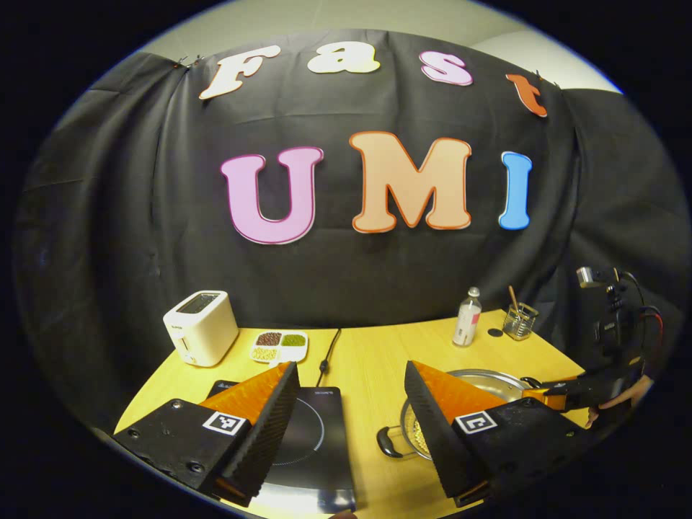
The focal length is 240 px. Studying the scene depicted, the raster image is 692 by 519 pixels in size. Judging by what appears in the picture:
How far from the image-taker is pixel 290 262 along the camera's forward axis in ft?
2.08

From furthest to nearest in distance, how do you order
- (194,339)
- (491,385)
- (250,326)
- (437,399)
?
1. (250,326)
2. (194,339)
3. (491,385)
4. (437,399)

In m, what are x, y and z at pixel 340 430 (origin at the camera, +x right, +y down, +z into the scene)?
(-0.011, 0.317, 0.277)

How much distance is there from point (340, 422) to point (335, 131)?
0.72m

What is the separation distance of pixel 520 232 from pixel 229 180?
3.068 ft

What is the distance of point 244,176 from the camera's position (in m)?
0.56

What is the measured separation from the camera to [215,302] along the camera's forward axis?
21.18 inches

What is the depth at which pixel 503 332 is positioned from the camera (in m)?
0.57

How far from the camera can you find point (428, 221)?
589 mm

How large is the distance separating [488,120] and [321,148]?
1.721 feet

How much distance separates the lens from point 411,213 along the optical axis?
0.58m

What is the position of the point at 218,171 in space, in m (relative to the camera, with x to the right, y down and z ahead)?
(-0.371, -0.290, 0.551)

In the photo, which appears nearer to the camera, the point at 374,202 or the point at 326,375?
the point at 326,375

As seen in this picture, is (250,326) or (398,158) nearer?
(398,158)

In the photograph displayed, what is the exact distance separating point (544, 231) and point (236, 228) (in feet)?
3.39

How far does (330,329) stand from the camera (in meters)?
0.72

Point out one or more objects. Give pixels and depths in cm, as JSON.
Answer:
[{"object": "cooktop", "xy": [315, 432], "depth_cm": 27.0}, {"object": "pot", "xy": [502, 380], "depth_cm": 34.2}]

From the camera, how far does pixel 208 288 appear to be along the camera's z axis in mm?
667
